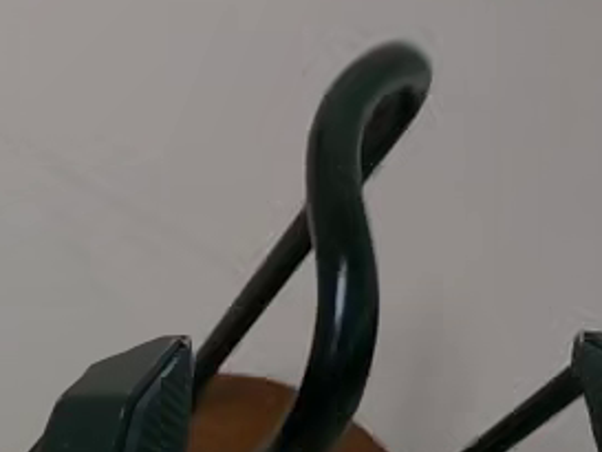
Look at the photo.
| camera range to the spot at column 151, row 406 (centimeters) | 7.8 |
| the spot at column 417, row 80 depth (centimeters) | 12.2 |
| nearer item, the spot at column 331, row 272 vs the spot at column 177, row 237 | spot at column 331, row 272 |
